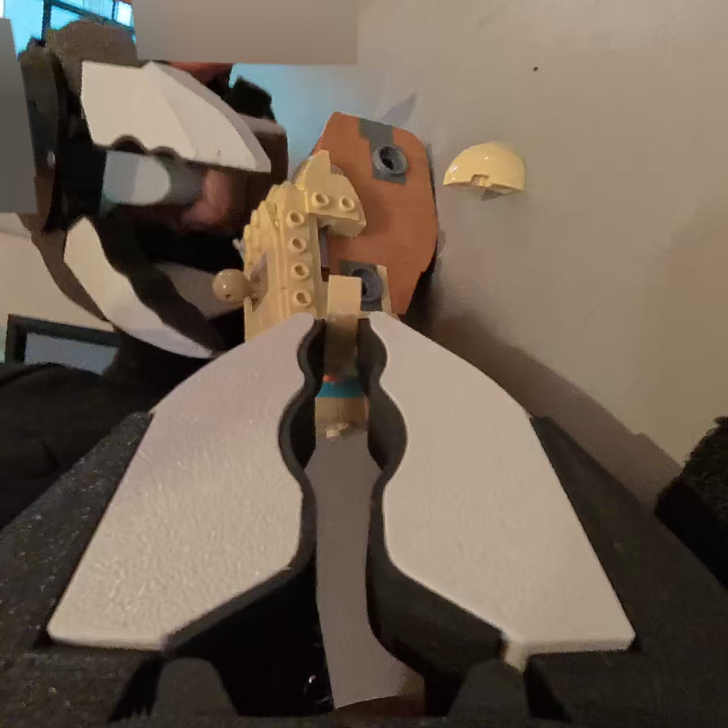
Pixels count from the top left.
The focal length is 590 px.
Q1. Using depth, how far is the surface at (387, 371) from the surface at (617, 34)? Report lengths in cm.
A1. Approximately 9.9 cm.

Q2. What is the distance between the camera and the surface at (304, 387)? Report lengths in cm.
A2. The depth is 10.1 cm.

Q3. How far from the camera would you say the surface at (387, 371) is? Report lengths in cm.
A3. The surface at (387, 371) sits about 10.6 cm away.

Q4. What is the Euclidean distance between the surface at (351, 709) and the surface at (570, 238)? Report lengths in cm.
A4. It comes to 14.0 cm.

